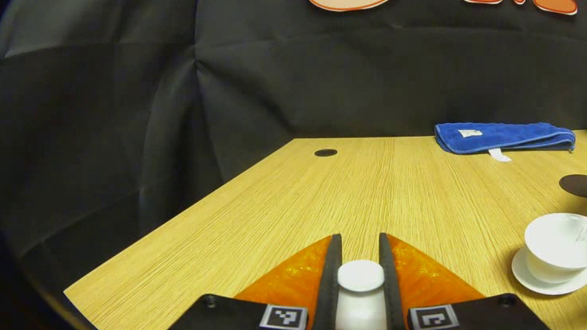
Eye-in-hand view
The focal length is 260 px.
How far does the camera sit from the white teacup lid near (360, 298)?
The depth of the white teacup lid near (360, 298) is 9.2 cm.
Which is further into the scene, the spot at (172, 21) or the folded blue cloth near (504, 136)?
As for the spot at (172, 21) and the folded blue cloth near (504, 136), the farther away is the spot at (172, 21).
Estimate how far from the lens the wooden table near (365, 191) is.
The wooden table near (365, 191) has a depth from the camera of 39.3 cm.
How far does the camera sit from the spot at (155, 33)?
The distance between the lens and the spot at (155, 33) is 50.1 cm.
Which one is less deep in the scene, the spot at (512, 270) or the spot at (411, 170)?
In the depth comparison of the spot at (512, 270) and the spot at (411, 170), the closer one is the spot at (512, 270).
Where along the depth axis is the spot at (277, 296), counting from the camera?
The photo places the spot at (277, 296) at a depth of 9.0 cm.
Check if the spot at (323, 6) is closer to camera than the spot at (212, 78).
yes
